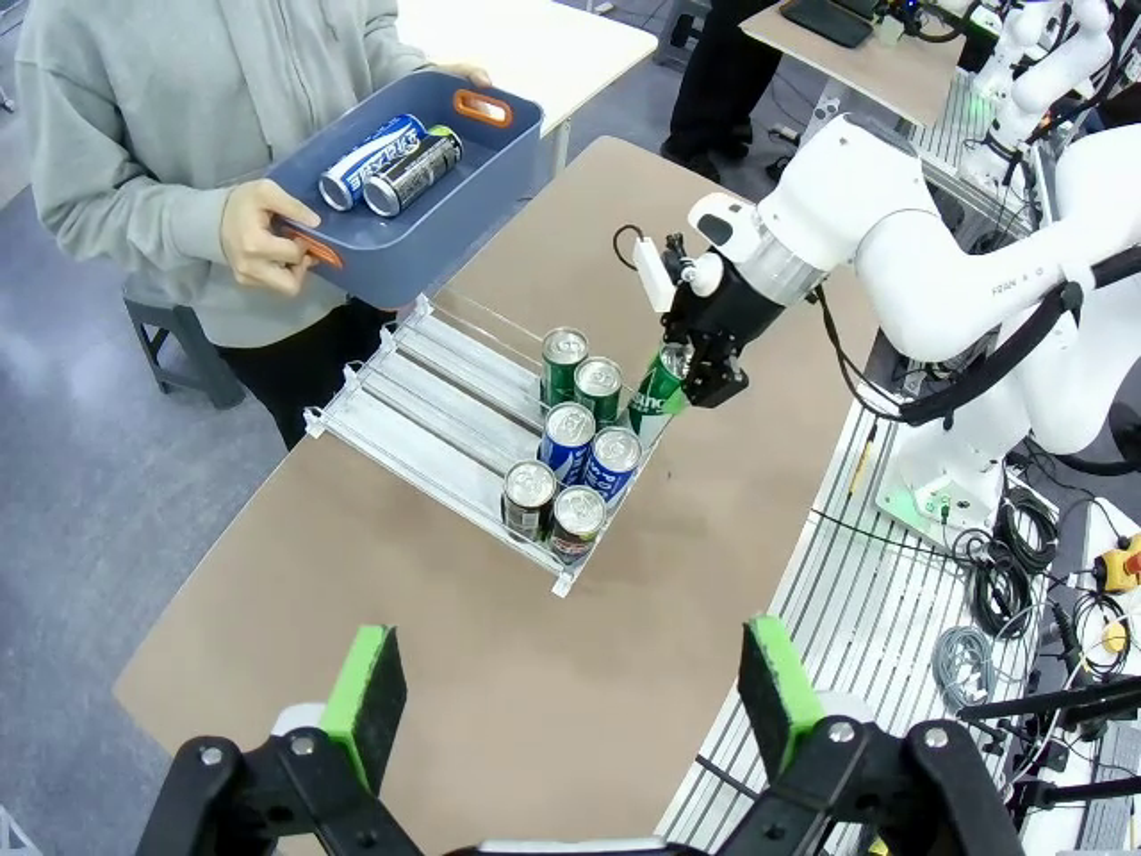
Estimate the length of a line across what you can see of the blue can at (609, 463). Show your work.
Actual size ≈ 4.6 cm
Edge pixels: (590, 453), (631, 475)
Size in the image = √((631 - 590)² + (475 - 453)²) = 47 px
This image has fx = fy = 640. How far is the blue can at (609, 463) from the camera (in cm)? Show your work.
Distance = focal length × actual size / size in the image = 640 × 4.6 / 47 = 62.6 cm
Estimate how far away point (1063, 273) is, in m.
0.41
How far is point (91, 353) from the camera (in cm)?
173.6
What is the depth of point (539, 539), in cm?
70.5
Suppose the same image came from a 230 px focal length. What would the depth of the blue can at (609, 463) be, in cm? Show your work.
Distance = focal length × actual size / size in the image = 230 × 4.6 / 47 = 22.5 cm
